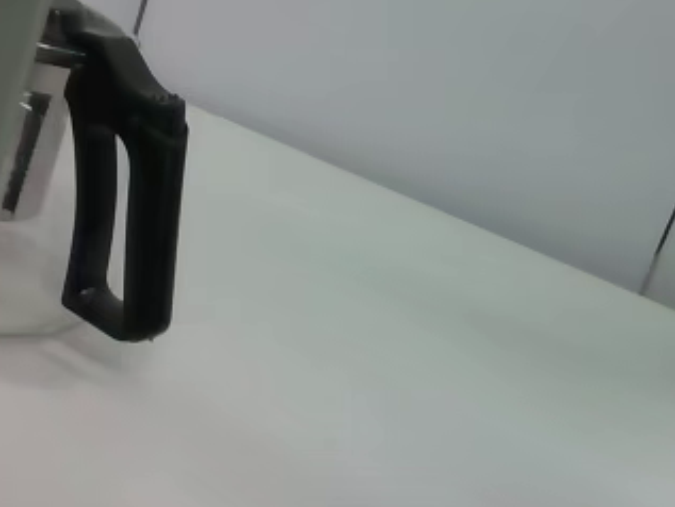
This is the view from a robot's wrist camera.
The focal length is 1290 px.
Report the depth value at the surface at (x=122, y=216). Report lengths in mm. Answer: 536mm
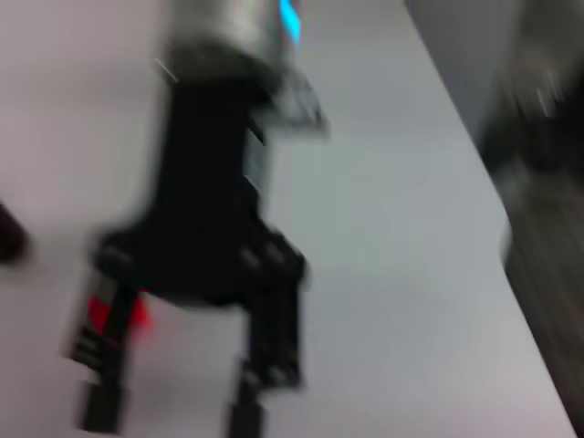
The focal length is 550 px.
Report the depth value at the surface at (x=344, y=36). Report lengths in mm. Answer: 588mm
